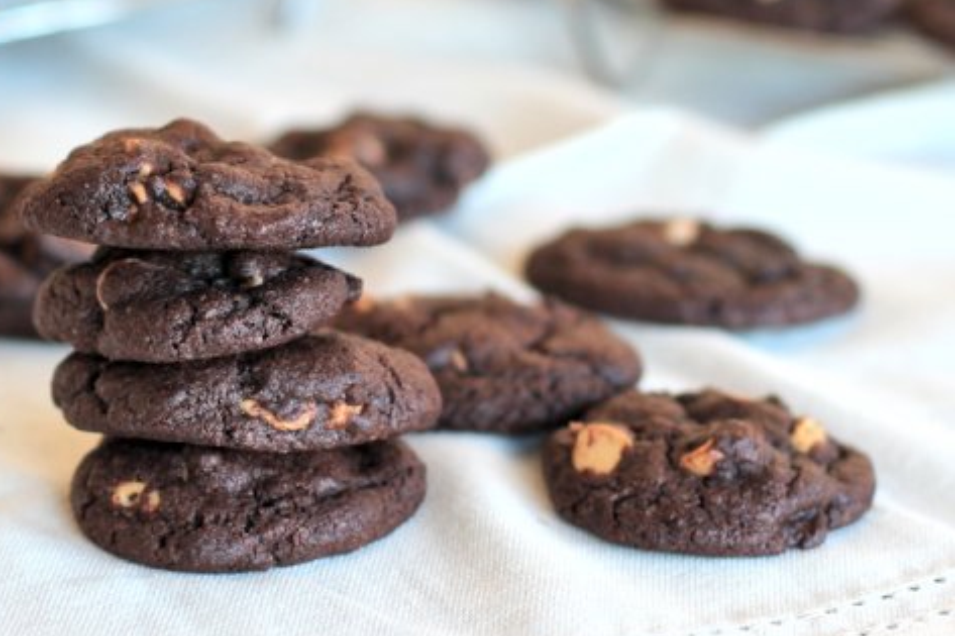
> Before I go further, how long is the round cookie at pixel x=255, y=394, in mm?
roughly 64 millimetres
